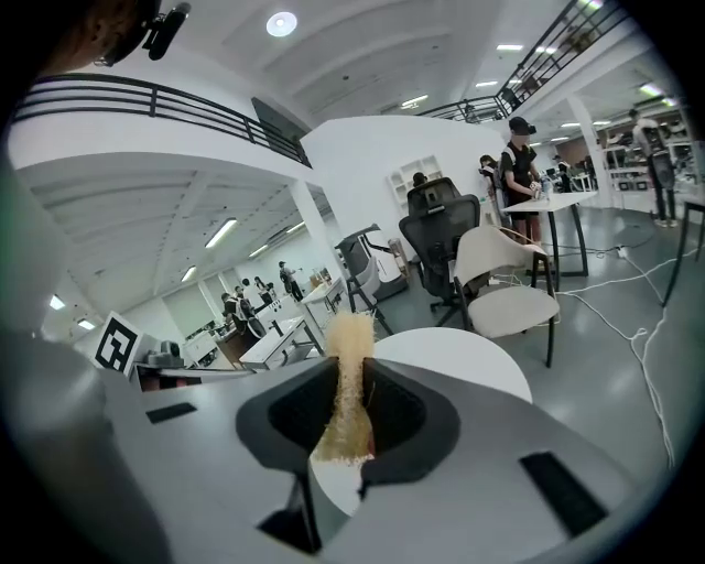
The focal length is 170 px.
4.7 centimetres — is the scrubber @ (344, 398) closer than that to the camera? No
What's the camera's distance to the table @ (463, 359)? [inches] Roughly 13.4 inches from the viewpoint.
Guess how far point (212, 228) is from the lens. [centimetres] It's roughly 283.0 centimetres from the lens.
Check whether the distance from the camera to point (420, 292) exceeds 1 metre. Yes
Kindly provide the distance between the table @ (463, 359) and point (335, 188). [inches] Somewhere around 145.4 inches.
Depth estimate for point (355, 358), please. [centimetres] Approximately 10.6 centimetres.
